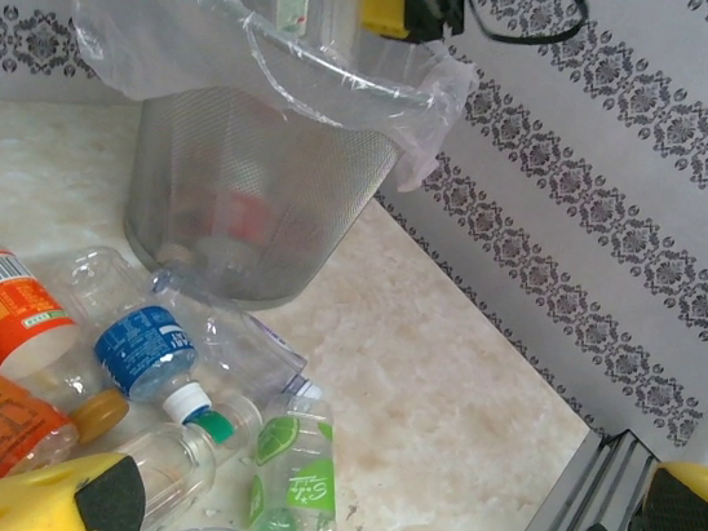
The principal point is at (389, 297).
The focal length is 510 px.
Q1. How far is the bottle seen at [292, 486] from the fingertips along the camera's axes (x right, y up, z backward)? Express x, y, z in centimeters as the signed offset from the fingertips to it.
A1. [-7.0, -10.1, -26.9]

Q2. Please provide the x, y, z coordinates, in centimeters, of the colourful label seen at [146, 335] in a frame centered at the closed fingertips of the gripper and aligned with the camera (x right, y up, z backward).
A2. [-18.3, 0.6, -28.6]

